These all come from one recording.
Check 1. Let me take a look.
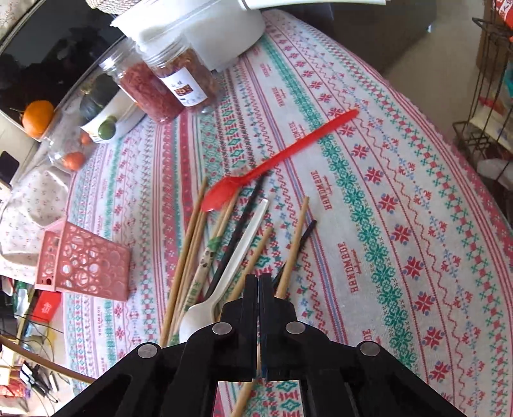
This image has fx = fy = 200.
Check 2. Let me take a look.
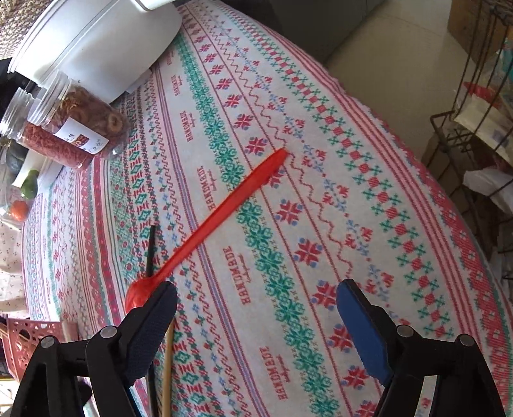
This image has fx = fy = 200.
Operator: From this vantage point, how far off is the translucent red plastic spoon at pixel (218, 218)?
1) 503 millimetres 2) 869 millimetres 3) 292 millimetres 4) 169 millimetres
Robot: 4
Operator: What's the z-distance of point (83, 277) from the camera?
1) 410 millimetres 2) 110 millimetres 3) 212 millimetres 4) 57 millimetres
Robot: 3
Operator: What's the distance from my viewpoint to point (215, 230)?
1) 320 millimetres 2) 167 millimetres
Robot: 2
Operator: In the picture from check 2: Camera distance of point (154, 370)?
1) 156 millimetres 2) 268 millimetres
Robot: 1
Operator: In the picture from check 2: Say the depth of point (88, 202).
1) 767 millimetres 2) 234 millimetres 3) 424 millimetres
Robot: 2
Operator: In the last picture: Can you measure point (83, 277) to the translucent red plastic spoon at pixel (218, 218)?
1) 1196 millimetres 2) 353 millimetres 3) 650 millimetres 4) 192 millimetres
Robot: 4
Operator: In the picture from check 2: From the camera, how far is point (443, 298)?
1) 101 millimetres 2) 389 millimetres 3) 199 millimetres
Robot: 1
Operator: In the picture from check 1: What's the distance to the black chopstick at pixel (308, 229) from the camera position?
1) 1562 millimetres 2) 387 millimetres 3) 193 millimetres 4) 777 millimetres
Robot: 3
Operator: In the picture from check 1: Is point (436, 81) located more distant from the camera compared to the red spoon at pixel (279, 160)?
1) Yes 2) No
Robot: 1
